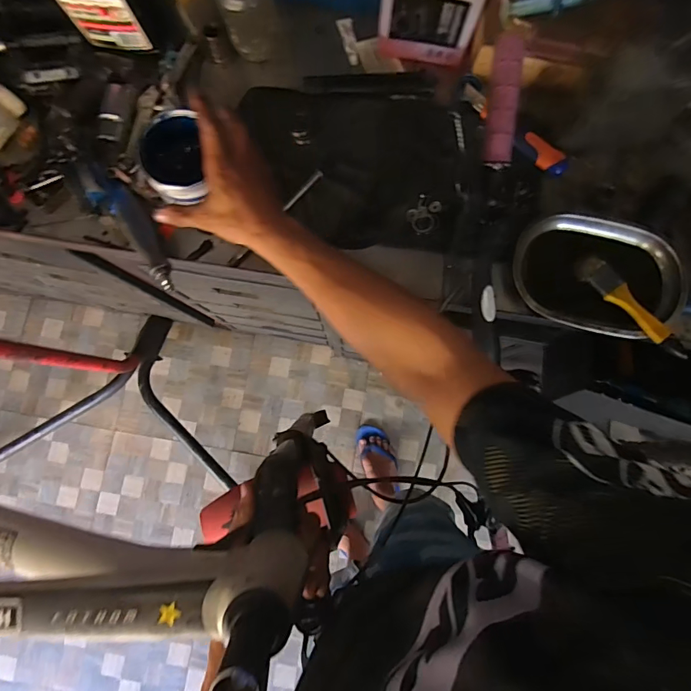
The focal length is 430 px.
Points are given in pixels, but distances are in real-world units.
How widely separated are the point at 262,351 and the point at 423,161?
0.948 m

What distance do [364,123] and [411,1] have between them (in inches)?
5.77

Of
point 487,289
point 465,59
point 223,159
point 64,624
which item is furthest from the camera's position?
point 465,59

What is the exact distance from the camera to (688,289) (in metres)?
0.554

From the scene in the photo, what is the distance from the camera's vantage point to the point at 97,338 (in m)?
1.396

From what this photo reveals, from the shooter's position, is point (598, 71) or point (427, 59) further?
point (427, 59)

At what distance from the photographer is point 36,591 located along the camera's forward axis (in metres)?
0.321

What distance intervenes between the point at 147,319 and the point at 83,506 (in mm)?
623

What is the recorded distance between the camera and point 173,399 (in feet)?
4.511

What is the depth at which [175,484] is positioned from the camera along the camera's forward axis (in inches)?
53.83

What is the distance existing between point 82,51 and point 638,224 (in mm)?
794

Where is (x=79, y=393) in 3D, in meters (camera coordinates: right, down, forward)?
(-0.883, 0.159, 1.419)

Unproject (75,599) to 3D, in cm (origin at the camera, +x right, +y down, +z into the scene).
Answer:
(-20.3, 19.1, 32.1)

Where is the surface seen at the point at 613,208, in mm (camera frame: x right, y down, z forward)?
(357, -182, 569)

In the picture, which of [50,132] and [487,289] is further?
[50,132]

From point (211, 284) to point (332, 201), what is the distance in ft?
1.056

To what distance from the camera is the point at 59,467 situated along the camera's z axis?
4.536 feet

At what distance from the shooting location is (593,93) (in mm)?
494

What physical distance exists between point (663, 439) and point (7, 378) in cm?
177.9

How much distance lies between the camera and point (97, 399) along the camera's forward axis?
1.283 m

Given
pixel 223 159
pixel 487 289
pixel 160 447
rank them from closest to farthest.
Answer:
pixel 223 159 → pixel 487 289 → pixel 160 447

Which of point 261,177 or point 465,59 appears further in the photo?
point 465,59

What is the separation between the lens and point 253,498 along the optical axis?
0.429 meters
